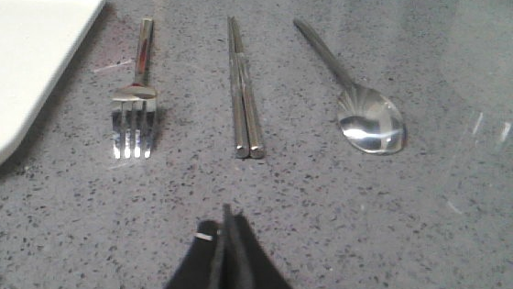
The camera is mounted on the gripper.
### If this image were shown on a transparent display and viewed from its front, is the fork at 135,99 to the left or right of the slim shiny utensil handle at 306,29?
left

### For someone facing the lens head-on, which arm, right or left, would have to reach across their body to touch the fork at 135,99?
left

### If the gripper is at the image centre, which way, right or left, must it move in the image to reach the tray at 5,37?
left

